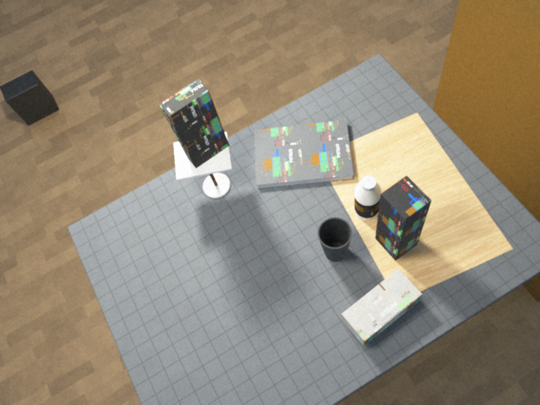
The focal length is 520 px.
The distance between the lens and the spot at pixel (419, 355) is 1872mm.
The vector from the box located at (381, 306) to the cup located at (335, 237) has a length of 187mm.
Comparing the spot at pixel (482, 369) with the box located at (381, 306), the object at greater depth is the spot at pixel (482, 369).
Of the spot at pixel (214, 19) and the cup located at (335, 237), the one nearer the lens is the cup located at (335, 237).
